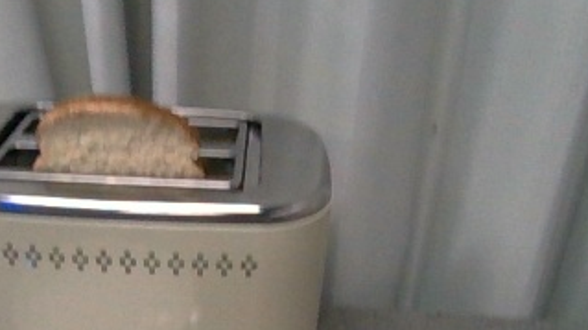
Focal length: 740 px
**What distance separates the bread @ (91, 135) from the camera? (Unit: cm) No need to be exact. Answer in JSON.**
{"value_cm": 41}

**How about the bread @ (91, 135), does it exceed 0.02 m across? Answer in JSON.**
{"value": true}

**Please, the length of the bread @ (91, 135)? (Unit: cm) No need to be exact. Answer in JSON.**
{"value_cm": 9}

